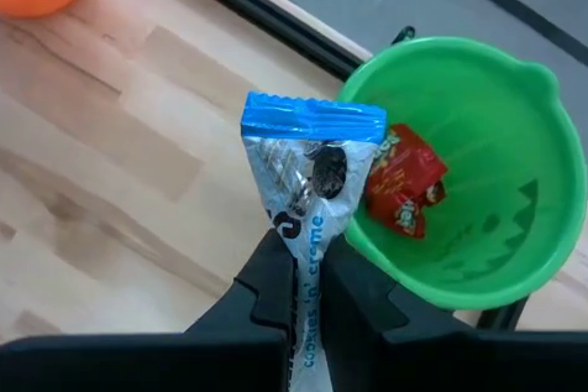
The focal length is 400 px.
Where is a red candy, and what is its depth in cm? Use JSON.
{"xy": [404, 182], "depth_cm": 32.2}
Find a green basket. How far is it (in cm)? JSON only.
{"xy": [476, 168], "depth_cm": 31.6}
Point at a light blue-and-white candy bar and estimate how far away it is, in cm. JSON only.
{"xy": [308, 168], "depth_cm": 9.1}
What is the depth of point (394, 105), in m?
0.317
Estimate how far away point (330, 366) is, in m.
0.089
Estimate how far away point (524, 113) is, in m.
0.268
